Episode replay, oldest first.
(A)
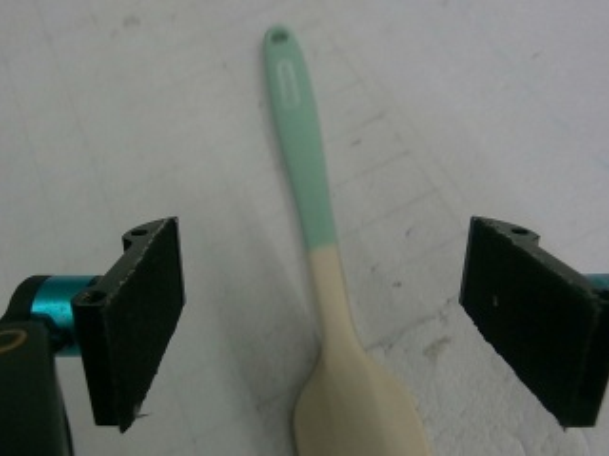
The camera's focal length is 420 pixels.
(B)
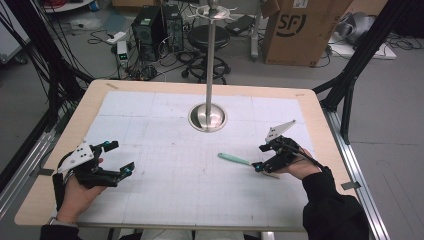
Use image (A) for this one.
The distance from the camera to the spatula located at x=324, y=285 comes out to 15.0 cm.
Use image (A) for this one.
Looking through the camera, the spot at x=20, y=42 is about 19.4 cm away.
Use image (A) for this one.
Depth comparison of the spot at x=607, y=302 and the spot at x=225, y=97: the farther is the spot at x=225, y=97.
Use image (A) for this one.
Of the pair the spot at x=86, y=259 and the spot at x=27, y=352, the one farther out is the spot at x=86, y=259.
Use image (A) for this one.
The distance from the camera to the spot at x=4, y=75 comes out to 18.8 cm.
